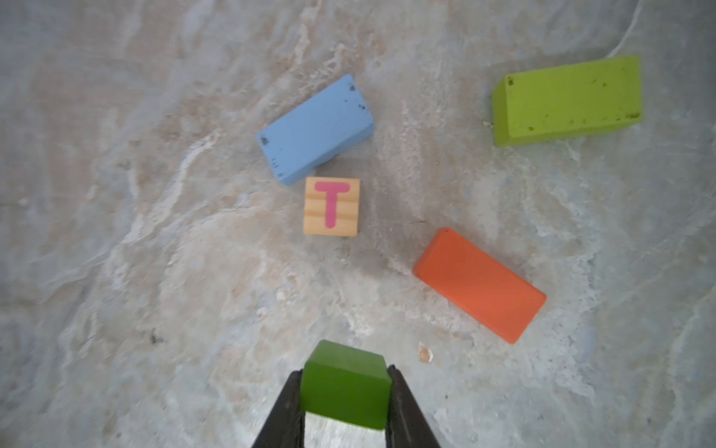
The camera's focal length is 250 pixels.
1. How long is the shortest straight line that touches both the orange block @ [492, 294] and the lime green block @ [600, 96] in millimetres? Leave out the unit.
50
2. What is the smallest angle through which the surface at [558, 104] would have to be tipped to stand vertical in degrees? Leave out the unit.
89
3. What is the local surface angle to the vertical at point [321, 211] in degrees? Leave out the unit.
90
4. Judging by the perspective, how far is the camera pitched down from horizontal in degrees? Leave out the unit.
86
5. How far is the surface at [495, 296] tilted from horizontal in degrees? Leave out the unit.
1
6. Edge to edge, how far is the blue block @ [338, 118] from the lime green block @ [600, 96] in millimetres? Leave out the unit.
65
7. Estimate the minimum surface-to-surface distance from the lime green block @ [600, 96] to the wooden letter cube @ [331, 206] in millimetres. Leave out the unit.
76
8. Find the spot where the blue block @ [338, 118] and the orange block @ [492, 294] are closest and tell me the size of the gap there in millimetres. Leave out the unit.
61
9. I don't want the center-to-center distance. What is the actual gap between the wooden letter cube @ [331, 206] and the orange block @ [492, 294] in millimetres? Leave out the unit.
36
